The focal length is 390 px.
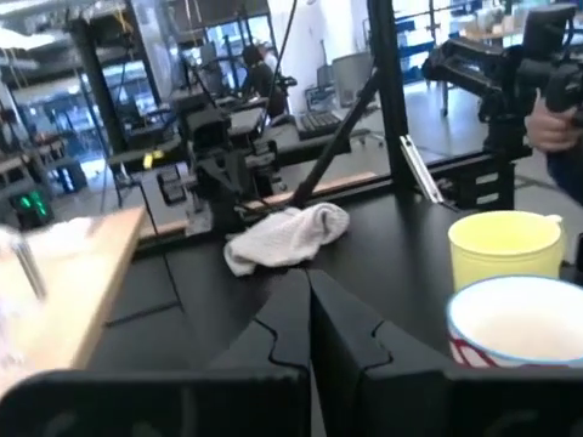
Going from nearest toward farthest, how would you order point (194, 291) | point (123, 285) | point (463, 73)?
point (194, 291)
point (123, 285)
point (463, 73)

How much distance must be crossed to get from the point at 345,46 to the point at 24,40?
3.799 metres

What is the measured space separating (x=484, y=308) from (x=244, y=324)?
0.955 ft

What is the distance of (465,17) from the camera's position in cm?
470.4

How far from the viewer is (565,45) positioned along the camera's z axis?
676mm

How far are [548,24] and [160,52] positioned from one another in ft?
3.168

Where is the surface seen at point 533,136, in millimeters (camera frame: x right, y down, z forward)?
(447, -152, 745)

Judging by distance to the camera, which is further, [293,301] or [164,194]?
[164,194]

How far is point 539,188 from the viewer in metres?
2.699

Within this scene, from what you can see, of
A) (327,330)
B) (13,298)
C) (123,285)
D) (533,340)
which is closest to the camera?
(327,330)

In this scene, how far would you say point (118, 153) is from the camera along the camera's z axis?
119.3 centimetres

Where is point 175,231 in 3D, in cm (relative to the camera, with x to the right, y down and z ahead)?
(-23.8, 2.6, 79.1)

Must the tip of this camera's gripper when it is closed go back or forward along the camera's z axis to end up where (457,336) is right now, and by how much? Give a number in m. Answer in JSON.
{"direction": "forward", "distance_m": 0.118}

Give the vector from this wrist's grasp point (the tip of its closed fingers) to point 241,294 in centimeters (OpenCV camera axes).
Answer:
(-7.4, 8.3, 41.9)

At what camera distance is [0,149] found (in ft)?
14.120

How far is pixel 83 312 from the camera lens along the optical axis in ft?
0.832

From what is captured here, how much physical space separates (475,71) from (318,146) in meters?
0.434

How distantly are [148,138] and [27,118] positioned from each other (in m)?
4.446

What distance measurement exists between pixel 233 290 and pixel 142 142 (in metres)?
0.805

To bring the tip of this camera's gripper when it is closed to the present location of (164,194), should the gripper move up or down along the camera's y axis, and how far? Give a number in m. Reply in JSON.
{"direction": "up", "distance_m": 0.055}

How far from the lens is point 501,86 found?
0.778 metres

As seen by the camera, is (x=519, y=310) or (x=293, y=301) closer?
(x=293, y=301)

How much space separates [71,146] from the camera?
4.797 m

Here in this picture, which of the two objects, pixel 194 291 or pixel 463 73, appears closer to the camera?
pixel 194 291

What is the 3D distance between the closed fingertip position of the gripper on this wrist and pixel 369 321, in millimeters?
37

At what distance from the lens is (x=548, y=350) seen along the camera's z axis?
0.659 feet

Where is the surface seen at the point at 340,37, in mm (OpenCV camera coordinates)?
(588, -2204, 4803)
